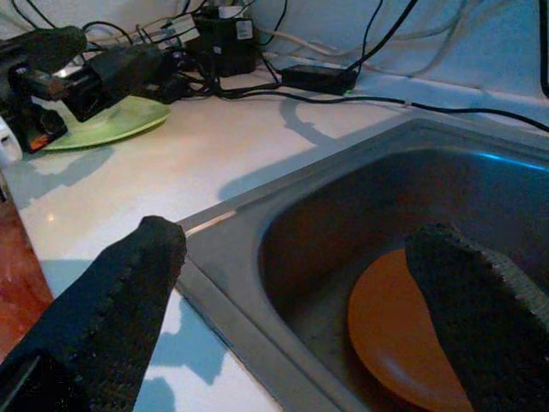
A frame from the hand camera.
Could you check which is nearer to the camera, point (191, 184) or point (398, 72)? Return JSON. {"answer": "point (191, 184)"}
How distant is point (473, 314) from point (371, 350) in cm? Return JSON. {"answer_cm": 31.0}
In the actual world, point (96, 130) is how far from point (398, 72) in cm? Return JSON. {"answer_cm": 45.8}
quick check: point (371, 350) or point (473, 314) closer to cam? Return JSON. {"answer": "point (473, 314)"}
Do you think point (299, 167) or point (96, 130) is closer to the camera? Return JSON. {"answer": "point (299, 167)"}
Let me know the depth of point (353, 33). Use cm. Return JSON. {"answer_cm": 56.5}
